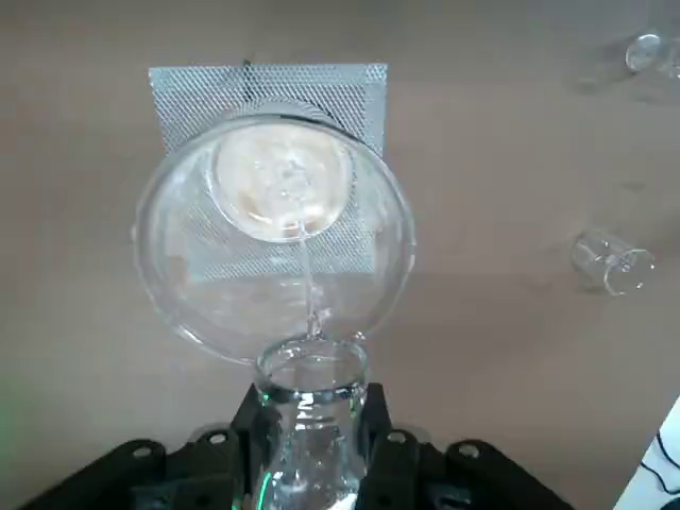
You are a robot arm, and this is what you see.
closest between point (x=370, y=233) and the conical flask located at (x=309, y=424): The conical flask located at (x=309, y=424)
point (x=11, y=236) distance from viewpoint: 36.7 centimeters
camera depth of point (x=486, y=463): 9.6 centimeters
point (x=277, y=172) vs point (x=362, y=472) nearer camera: Point (x=362, y=472)
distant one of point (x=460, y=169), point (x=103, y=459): Point (x=460, y=169)
